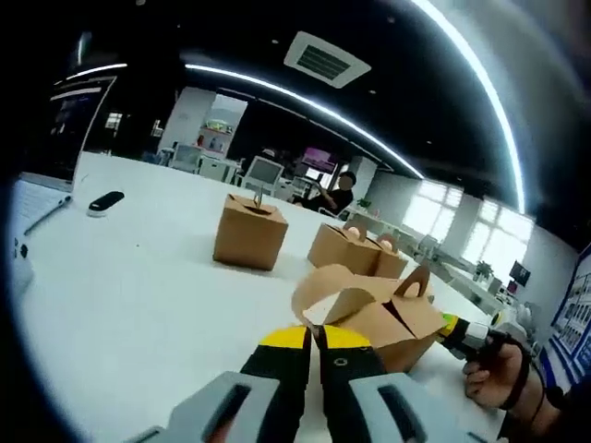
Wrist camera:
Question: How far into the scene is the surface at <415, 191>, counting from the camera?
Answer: It's about 194.5 inches away.

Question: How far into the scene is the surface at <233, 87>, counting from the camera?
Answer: It's about 133.2 inches away.

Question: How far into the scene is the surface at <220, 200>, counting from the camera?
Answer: It's about 22.6 inches away.

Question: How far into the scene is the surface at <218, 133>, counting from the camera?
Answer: It's about 120.9 inches away.

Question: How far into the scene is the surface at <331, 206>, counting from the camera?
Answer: It's about 98.5 inches away.

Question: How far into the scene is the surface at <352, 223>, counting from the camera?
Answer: It's about 15.6 inches away.

